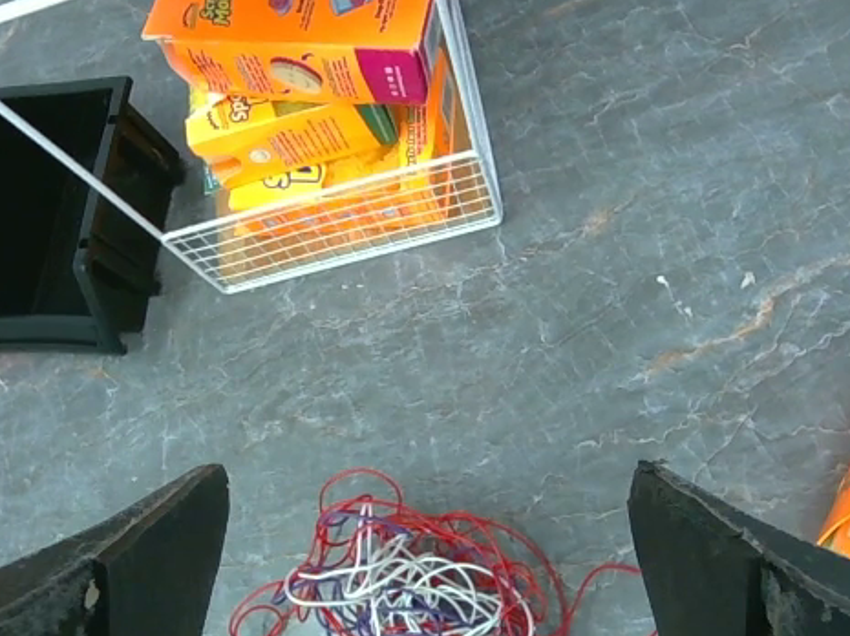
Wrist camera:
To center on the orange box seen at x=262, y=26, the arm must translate left.
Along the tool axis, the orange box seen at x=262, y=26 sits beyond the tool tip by 0.294 m.
